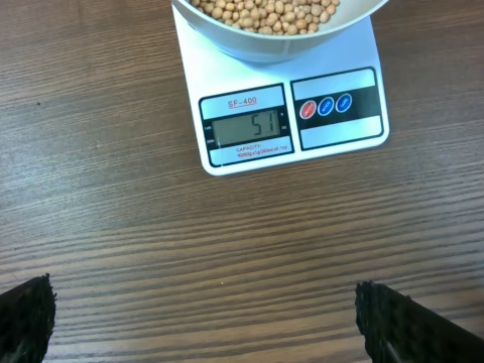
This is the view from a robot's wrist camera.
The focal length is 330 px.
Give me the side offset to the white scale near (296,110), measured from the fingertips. 2.6 in right to line up with the white scale near (296,110).
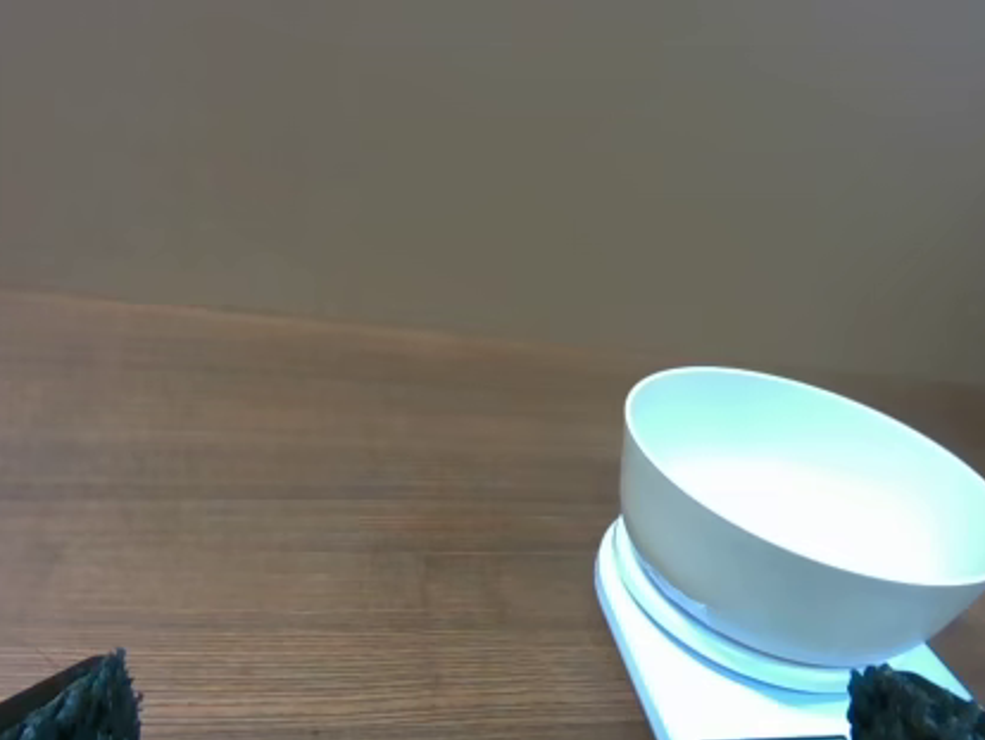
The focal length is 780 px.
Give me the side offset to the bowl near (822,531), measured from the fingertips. 6.2 in right to line up with the bowl near (822,531).
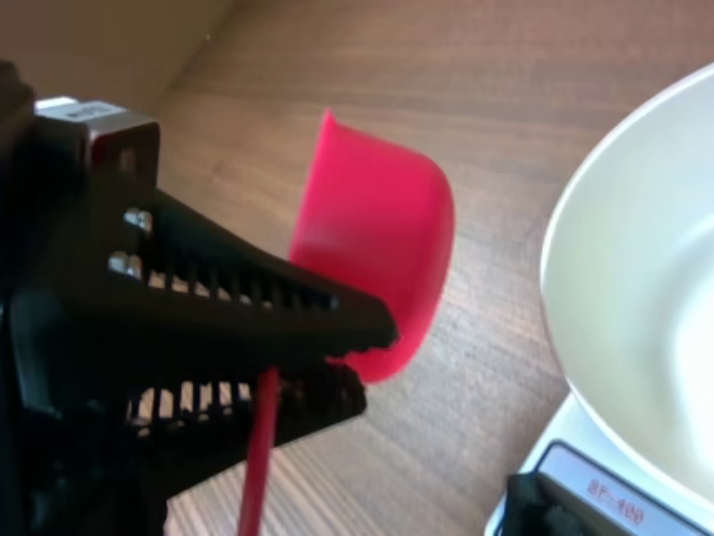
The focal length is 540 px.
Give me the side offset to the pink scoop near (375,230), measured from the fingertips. 0.4 in right to line up with the pink scoop near (375,230).
